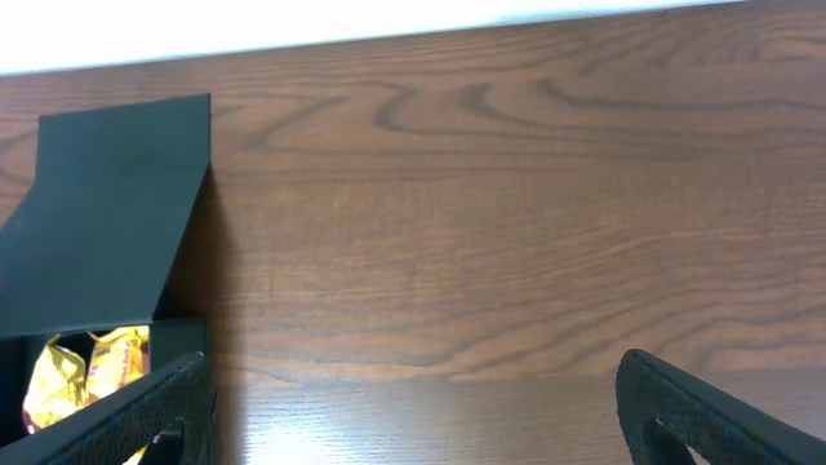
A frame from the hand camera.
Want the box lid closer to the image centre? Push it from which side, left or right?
left
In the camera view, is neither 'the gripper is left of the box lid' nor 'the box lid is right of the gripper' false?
no
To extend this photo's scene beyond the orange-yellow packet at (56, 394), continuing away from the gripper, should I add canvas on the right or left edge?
left
